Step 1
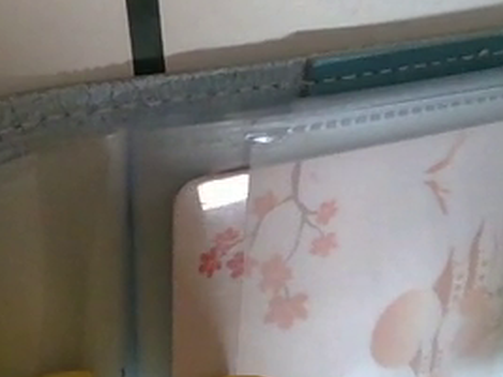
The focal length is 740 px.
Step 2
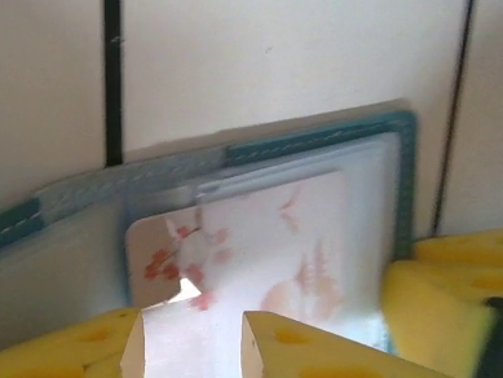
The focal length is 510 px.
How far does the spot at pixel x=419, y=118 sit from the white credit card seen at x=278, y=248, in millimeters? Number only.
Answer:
53
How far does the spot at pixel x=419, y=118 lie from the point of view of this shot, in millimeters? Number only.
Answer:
143
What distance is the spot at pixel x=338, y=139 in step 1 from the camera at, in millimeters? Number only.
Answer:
98
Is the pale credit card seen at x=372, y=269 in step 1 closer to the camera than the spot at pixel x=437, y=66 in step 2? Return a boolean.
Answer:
True
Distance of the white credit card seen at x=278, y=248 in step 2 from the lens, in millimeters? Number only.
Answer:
129
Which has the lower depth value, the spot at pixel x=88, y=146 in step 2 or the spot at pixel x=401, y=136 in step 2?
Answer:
spot at pixel x=88, y=146 in step 2
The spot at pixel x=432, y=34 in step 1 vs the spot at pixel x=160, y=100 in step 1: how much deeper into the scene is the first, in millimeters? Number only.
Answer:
23
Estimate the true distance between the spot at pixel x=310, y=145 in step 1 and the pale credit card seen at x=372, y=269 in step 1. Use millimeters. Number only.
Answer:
24
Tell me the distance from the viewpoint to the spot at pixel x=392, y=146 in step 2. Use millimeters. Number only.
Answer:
140
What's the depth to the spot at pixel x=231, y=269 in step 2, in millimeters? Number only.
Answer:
122
